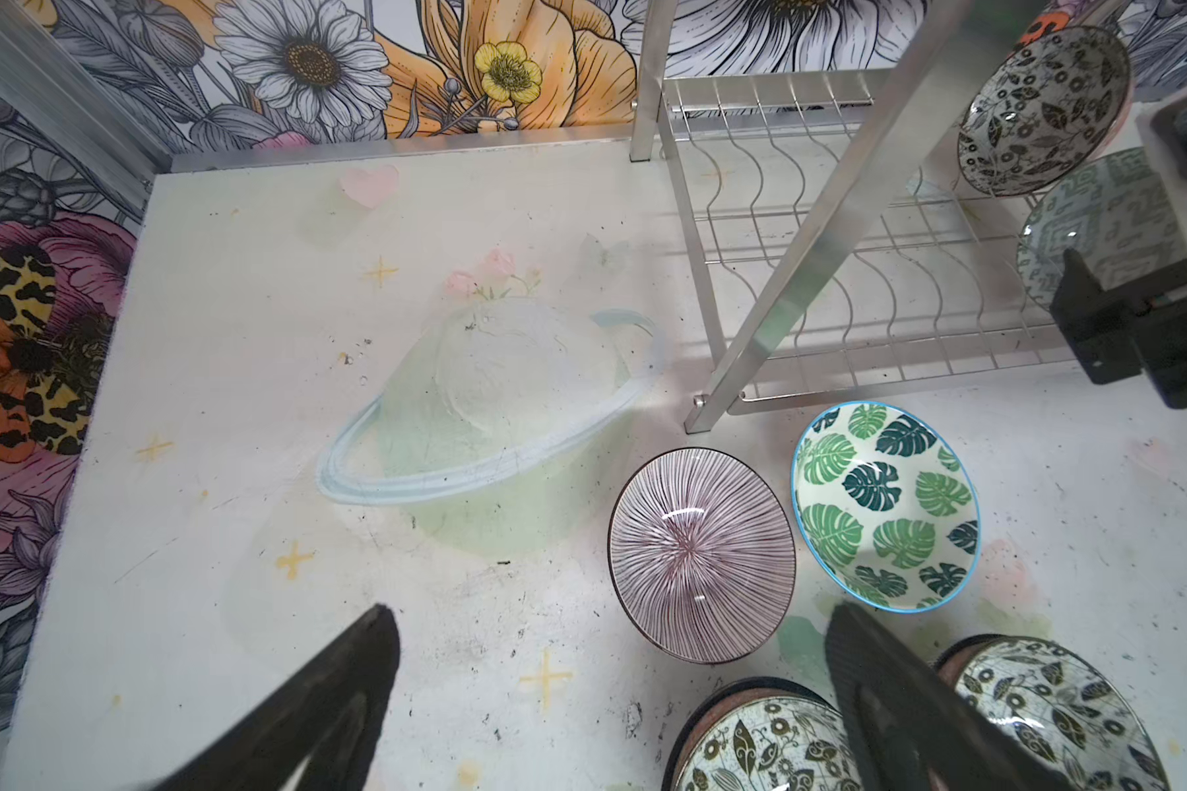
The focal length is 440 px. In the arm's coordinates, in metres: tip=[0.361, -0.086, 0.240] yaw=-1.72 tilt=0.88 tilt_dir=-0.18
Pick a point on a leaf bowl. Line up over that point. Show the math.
Leaf bowl: pixel (880, 484)
Where the gripper would land: (598, 606)
Error right in the picture ≈ 0.208 m
Error up in the picture ≈ 0.076 m
Picture right, in the arm's axes = (cos(yaw), sin(yaw)) = (cos(-1.72), sin(-1.72)) = (-0.149, -0.989)
Picture up, in the arm's axes = (-sin(yaw), cos(yaw)) = (0.989, -0.149)
Move = error right * picture right + error up * picture up = 0.208 * (-0.149, -0.989) + 0.076 * (0.989, -0.149) = (0.044, -0.217) m
New position = tip + move = (0.361, -0.086) + (0.044, -0.217) = (0.405, -0.303) m
Distance to move = sqrt(0.044^2 + (-0.217)^2) = 0.221 m
Lined up before moving (within 0.02 m)? 0.221 >= 0.02, so no
